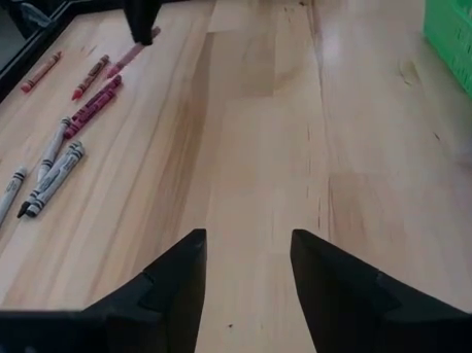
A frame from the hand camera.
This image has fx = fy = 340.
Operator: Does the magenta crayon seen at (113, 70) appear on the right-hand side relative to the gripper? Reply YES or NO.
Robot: NO.
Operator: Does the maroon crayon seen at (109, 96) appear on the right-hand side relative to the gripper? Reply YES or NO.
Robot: NO.
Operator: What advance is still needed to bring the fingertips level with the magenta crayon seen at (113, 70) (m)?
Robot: 0.345m.
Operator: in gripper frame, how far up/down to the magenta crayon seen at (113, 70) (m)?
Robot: Up 0.052m.
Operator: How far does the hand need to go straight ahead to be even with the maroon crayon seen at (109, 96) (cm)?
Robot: 29.1cm.
